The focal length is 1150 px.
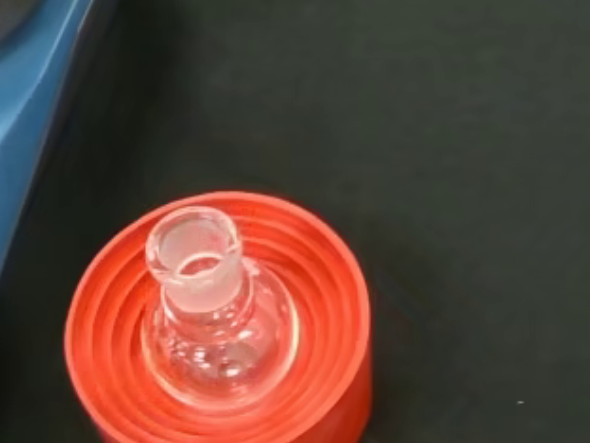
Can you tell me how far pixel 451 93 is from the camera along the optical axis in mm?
465

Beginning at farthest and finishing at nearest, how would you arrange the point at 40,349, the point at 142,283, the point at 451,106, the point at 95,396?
1. the point at 451,106
2. the point at 40,349
3. the point at 142,283
4. the point at 95,396

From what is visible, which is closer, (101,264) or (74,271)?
(101,264)

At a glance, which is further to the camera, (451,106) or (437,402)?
(451,106)

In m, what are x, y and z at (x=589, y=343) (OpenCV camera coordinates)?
(0.103, 0.043, 0.403)

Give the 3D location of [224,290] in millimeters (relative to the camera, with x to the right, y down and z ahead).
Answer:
(-20, 19, 329)

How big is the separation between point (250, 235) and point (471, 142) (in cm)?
11.2

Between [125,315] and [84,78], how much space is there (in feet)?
0.445

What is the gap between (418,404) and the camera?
0.396 metres

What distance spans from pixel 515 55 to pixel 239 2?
4.76 inches

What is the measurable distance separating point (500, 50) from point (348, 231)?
0.108 m

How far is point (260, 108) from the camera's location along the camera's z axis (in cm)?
46.7

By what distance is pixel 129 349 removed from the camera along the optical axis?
0.376m

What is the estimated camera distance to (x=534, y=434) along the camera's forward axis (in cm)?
38.7

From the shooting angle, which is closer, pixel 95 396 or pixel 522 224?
pixel 95 396

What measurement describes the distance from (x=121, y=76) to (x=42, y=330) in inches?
4.55

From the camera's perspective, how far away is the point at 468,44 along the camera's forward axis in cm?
47.7

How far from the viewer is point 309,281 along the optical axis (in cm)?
38.2

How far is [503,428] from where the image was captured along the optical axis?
389mm

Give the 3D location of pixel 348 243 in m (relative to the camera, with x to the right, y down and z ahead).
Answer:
(0.020, 0.008, 0.431)

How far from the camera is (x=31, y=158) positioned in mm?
406

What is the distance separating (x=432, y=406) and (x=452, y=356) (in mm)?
20

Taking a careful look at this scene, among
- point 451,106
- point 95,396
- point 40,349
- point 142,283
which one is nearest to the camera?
point 95,396
